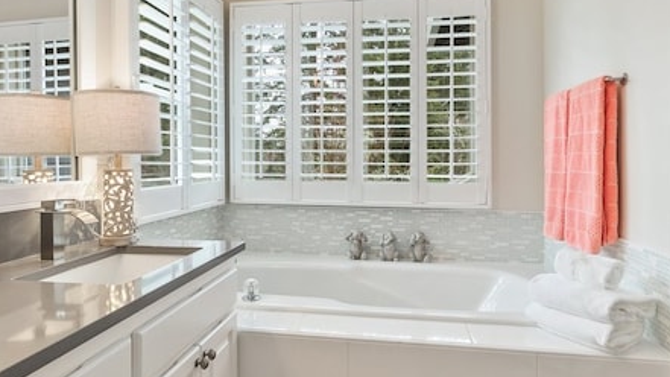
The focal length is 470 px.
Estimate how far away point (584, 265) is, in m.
1.76
